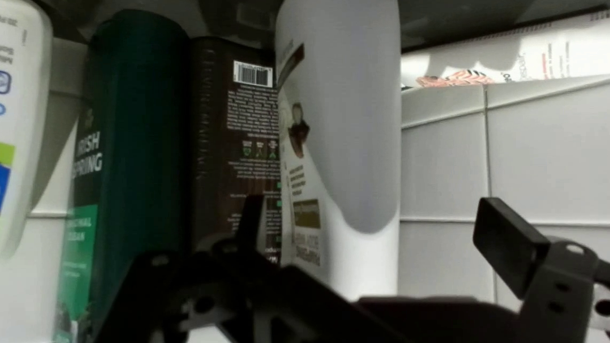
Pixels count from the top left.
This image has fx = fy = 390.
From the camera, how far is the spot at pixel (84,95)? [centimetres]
21.4cm
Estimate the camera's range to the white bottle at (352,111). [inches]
5.9in
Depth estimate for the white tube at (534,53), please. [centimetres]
19.2cm
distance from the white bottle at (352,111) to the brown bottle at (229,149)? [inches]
3.8in
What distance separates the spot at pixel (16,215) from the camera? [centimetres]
17.7cm
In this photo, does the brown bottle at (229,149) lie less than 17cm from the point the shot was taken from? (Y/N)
N
